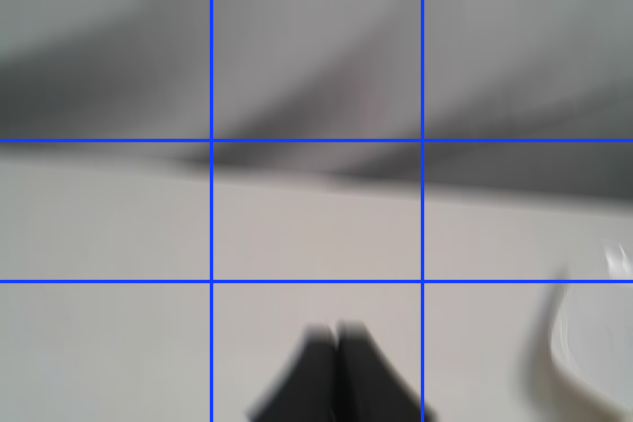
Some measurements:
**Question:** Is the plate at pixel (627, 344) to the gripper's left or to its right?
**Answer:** right

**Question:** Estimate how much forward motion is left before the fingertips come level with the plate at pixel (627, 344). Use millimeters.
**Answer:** 295 mm

